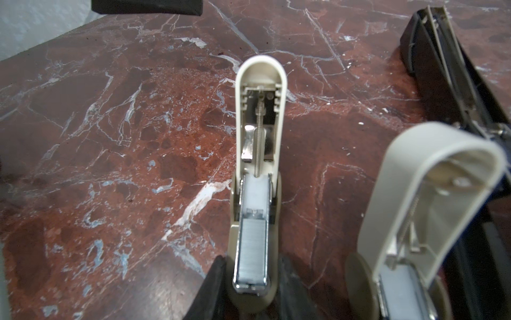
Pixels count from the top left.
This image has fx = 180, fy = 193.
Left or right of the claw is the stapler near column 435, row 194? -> right
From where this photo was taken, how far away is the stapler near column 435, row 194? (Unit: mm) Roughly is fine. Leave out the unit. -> 64
